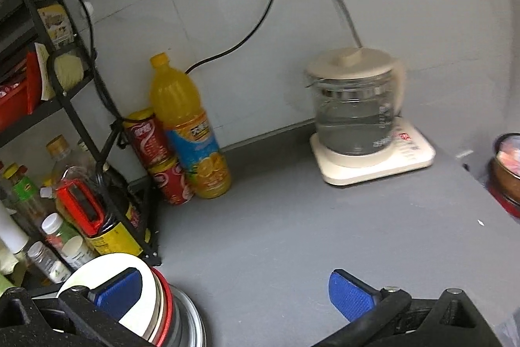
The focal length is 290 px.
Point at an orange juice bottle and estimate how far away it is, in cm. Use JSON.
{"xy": [175, 96], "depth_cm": 43.7}
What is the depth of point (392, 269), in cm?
34.5
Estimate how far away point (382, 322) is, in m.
0.067
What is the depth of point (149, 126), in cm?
49.3
